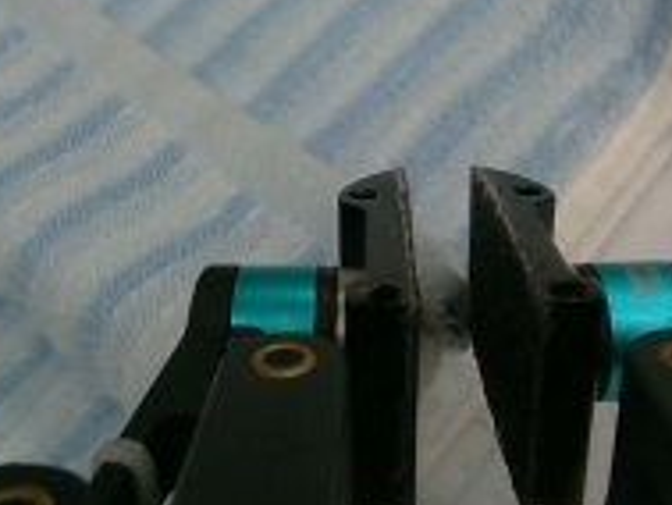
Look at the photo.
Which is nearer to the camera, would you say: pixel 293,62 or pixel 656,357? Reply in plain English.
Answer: Pixel 293,62 and pixel 656,357 differ in depth, and the closer of them is pixel 656,357.
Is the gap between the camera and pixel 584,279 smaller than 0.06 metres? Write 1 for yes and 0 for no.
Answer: 0
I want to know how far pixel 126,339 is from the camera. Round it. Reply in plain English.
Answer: Relative to the camera, pixel 126,339 sits at a depth of 0.12 metres.
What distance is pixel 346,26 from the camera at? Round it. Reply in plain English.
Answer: The distance from the camera to pixel 346,26 is 0.18 metres.
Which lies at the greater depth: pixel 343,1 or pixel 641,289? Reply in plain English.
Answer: For pixel 343,1 versus pixel 641,289, the deeper object is pixel 343,1.
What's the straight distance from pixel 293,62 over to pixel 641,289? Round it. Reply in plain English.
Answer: Pixel 293,62 and pixel 641,289 sit about 0.12 metres from each other.
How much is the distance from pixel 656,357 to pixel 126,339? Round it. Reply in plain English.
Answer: Pixel 126,339 lies at a distance from pixel 656,357 of about 0.08 metres.
